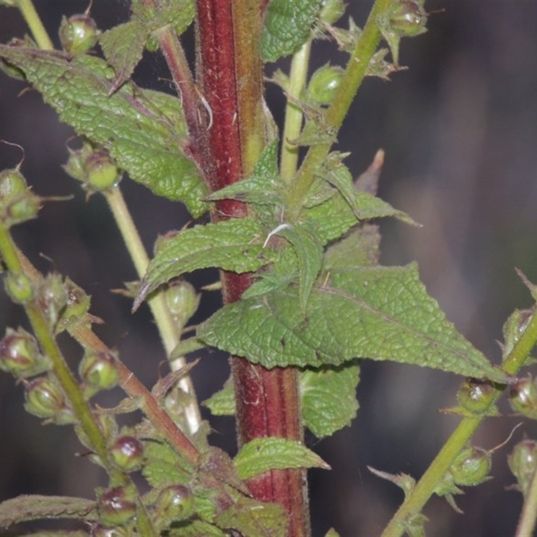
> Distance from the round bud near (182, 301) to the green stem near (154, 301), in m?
About 0.010 metres apart.
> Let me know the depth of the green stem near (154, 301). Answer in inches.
I'd estimate 12.4 inches.
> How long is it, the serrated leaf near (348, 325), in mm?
My estimate is 53 millimetres.
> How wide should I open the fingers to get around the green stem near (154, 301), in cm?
Probably around 0.3 centimetres.
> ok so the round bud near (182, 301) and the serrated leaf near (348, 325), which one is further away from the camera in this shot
Farther: the round bud
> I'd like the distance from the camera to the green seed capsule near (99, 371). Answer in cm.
Close to 25.2 centimetres.
